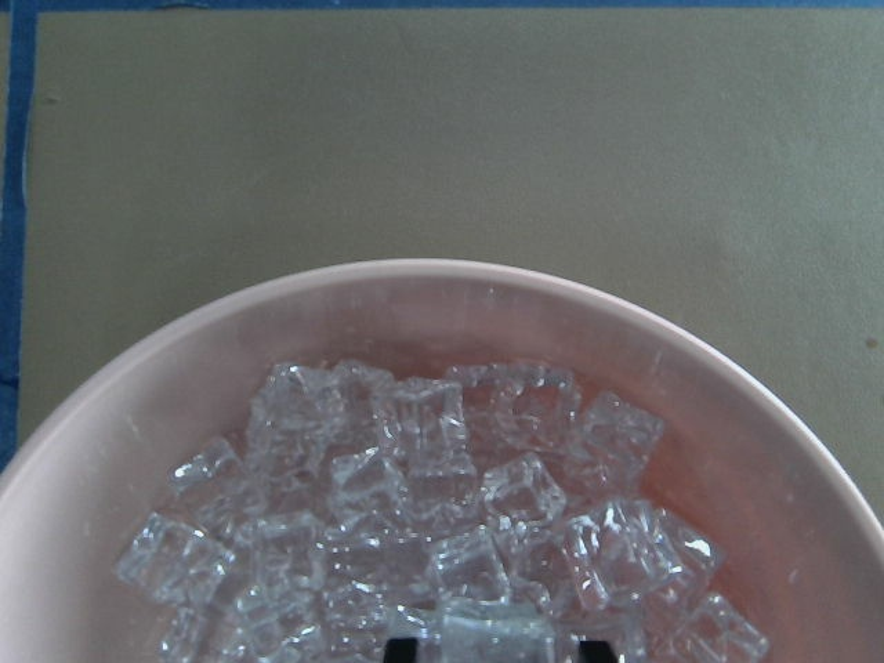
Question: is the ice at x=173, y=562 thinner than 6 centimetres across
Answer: yes

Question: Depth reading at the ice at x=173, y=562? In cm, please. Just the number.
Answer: 17.7

